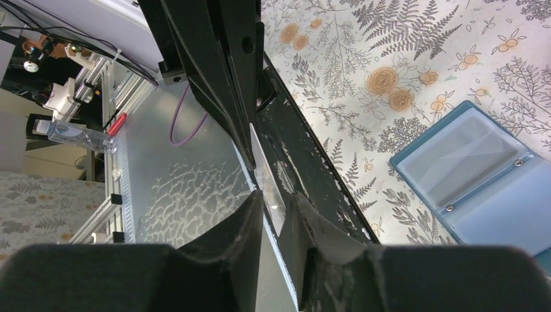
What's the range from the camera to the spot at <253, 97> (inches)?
7.1in
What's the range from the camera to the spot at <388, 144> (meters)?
0.341m
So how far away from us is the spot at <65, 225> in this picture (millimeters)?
1816mm
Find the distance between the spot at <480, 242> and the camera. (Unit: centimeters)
25.1cm
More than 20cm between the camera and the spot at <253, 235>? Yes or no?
no
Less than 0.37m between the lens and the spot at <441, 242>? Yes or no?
yes
